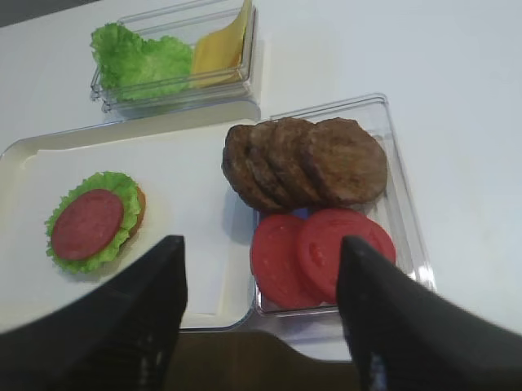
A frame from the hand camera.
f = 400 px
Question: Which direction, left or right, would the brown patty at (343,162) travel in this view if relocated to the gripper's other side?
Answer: Left

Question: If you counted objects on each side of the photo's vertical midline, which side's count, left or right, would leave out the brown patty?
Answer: Left

